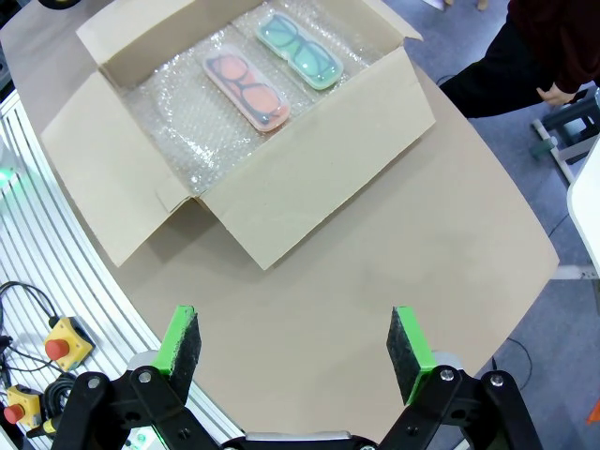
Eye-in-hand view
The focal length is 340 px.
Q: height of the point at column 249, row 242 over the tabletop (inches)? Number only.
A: 2.2
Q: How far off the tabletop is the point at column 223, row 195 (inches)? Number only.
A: 3.7
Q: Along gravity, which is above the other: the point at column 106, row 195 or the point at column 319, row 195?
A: point at column 106, row 195
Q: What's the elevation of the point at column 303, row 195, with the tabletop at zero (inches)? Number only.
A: 2.3
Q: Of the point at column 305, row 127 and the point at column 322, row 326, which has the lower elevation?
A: point at column 322, row 326
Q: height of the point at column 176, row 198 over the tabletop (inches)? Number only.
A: 4.0
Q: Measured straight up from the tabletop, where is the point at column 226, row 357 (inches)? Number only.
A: 0.0
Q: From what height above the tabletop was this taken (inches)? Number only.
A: 18.4
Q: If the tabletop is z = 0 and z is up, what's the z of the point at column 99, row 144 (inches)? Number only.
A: 3.7
